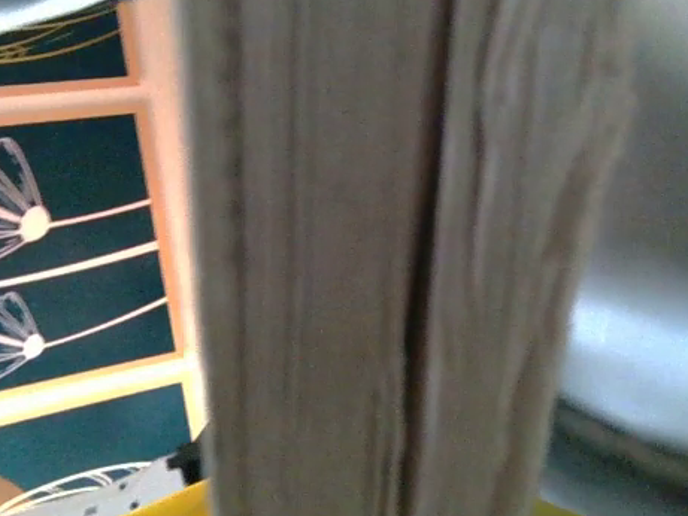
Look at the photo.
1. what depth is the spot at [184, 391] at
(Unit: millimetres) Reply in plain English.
Relative to the camera, the spot at [184, 391] sits at a depth of 774 mm.
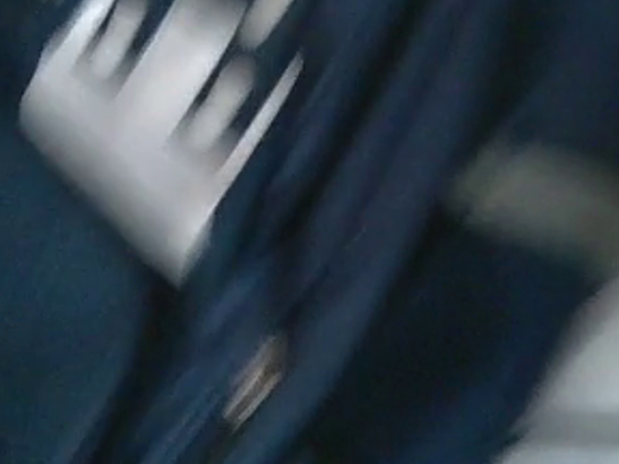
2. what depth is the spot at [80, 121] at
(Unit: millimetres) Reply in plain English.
Relative to the camera, the spot at [80, 121] sits at a depth of 274 mm.
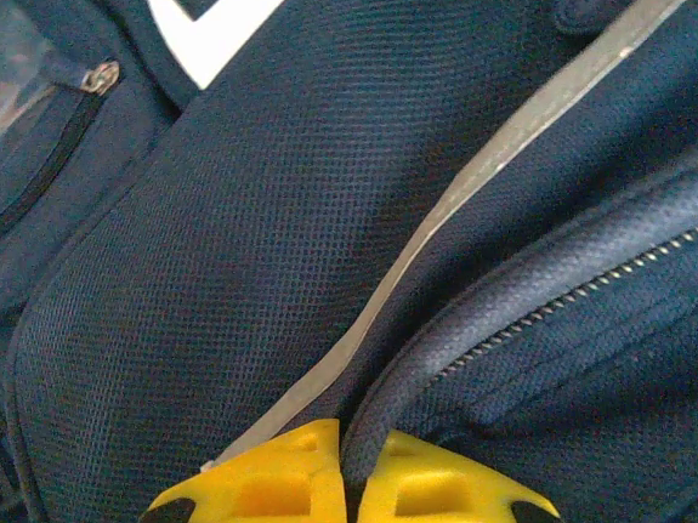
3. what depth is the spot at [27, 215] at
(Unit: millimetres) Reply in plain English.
Relative to the camera, the spot at [27, 215] sits at a depth of 209 mm.
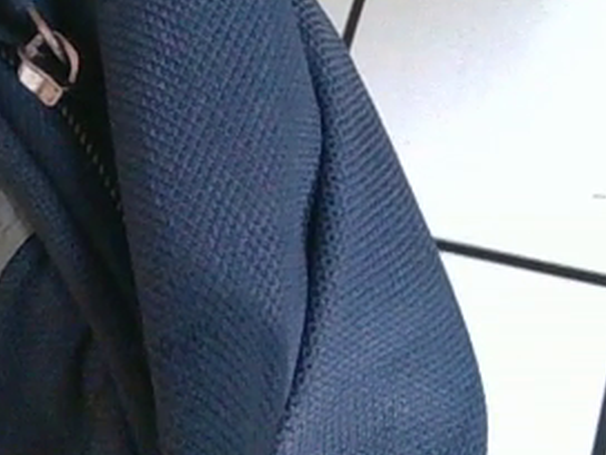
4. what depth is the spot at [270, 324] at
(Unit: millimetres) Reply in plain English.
Relative to the camera, the spot at [270, 324] sits at a depth of 87 mm.
